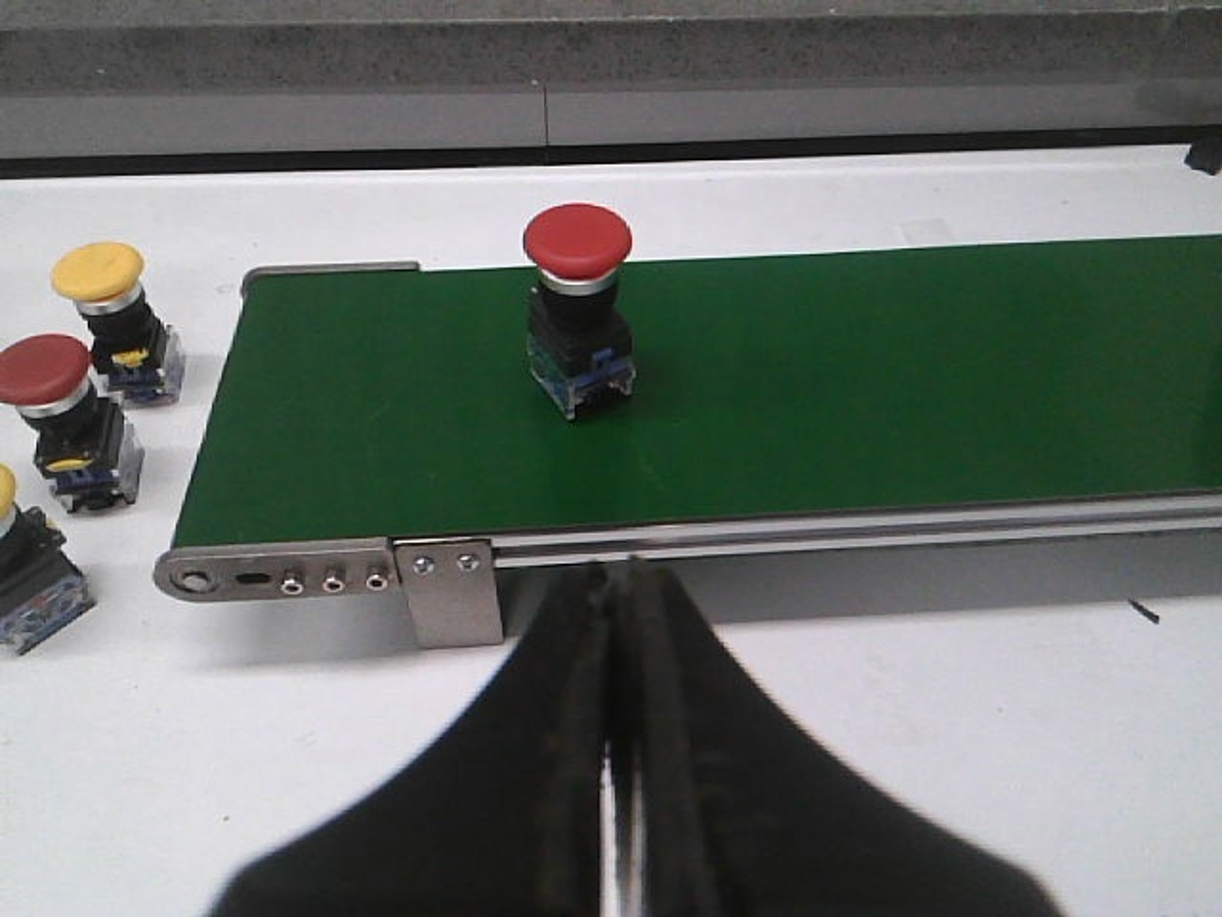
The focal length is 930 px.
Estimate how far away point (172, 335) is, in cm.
46.6
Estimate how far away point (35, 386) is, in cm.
36.4
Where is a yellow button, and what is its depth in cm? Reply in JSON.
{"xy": [96, 272], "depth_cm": 41.2}
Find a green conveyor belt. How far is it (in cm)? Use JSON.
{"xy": [995, 373], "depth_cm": 38.2}
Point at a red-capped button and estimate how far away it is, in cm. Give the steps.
Pixel: (575, 239)
Opposite edges: (524, 241), (631, 241)
Size in pixels = 631 - 524 = 107 px
Physical size ≈ 3.7 cm
Distance from the camera = focal length · physical size / size in pixels = 930 · 3.7 / 107 = 32.2 cm
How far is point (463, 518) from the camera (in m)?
0.33
